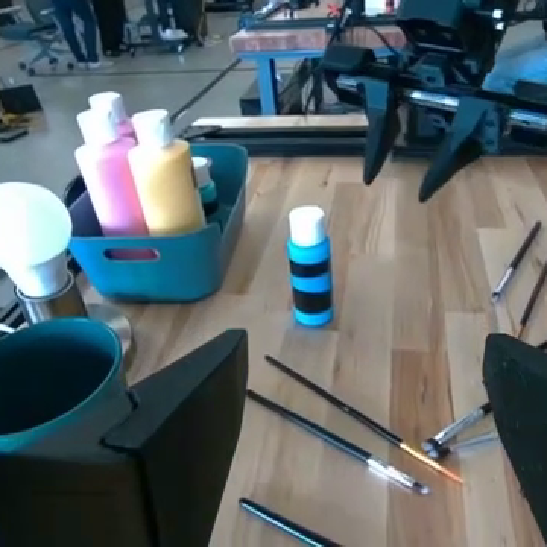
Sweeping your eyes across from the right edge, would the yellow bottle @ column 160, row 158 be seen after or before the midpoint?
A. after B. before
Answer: A.
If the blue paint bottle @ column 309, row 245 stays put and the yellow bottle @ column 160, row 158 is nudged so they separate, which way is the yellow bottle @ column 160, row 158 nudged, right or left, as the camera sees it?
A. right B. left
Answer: B.
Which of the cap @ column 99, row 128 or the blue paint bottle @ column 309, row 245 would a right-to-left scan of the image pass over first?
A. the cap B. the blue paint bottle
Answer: B.
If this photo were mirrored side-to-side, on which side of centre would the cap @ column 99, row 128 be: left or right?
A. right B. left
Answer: A.
